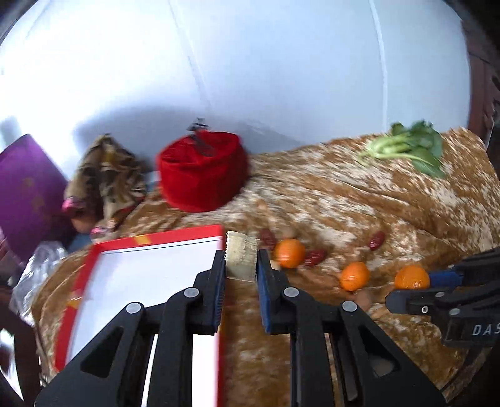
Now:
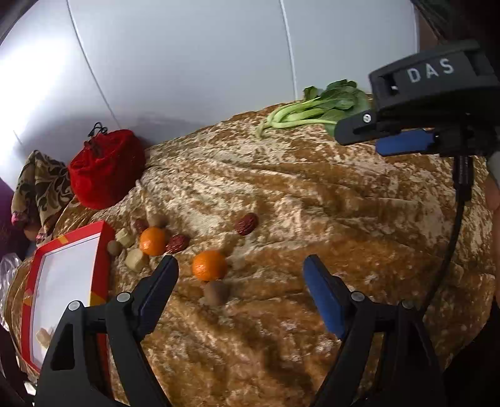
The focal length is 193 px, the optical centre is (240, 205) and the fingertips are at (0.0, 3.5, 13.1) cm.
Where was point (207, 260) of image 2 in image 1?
[359, 271]
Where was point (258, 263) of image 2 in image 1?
[389, 274]
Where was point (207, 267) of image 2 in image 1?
[358, 277]
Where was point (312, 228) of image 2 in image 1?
[425, 245]
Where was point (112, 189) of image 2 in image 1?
[218, 193]
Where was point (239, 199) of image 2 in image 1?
[365, 219]
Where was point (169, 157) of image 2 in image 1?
[281, 169]
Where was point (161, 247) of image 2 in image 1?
[301, 259]
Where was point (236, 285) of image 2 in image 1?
[376, 292]
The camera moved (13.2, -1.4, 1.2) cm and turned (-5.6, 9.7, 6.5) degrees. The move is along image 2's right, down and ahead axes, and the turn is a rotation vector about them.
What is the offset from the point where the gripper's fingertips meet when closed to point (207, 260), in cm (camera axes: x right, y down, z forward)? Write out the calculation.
Same point in image 1: (359, 271)
Lens distortion: too large to triangulate
Depth by eye ~ 17.8 cm
Right of the camera ~ -3.2 cm
Down from the camera ~ 5.3 cm
From the fingertips = (right, down, depth) - fingertips = (-3.2, 5.3, 17.8) - (0.0, 3.5, 13.1) = (-3.2, 1.8, 4.7) cm
Would closing now pinch that exact spot? no
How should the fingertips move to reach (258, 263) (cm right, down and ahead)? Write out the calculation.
Same point in image 1: (389, 274)
Lens distortion: too large to triangulate
Depth by eye ~ 18.5 cm
Right of the camera ~ 1.8 cm
Down from the camera ~ 5.7 cm
From the fingertips = (right, down, depth) - fingertips = (1.8, 5.7, 18.5) - (0.0, 3.5, 13.1) = (1.8, 2.2, 5.4) cm
Would closing now pinch that exact spot? no
